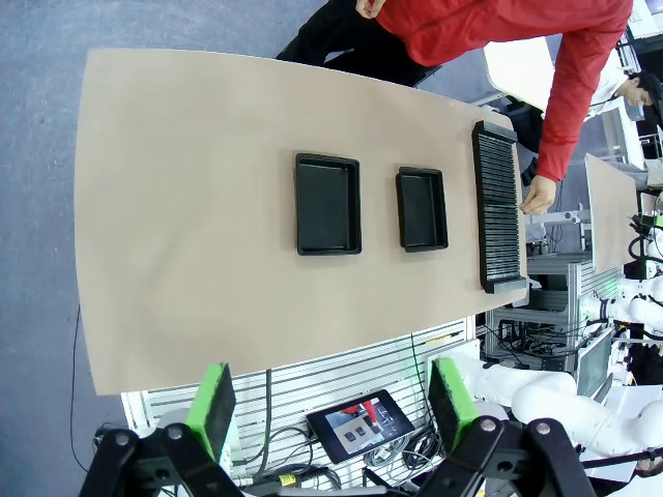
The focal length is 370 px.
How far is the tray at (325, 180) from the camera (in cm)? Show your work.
Real size ≈ 12.6 cm
Opposite edges: (296, 204), (359, 203)
Apparent size = √((359 − 296)² + (204 − 203)²) = 63 px
Distance from the camera = focal length × real size ÷ apparent size = 370 × 12.6 ÷ 63 = 74.0 cm
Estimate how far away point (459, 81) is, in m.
2.315
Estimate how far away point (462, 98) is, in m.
2.319
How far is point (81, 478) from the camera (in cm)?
113.8
